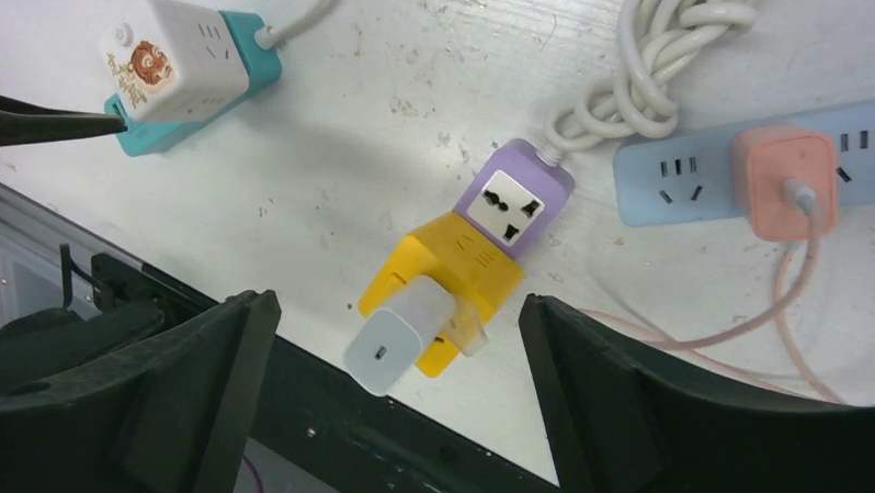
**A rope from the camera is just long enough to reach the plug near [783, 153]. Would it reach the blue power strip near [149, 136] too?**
no

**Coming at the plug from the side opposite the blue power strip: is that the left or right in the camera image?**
right

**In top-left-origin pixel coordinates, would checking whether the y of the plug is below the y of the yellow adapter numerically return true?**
yes

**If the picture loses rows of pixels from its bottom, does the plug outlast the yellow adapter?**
yes

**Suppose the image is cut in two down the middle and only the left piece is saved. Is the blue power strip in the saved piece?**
yes

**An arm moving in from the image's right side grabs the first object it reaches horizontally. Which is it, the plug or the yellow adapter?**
the plug

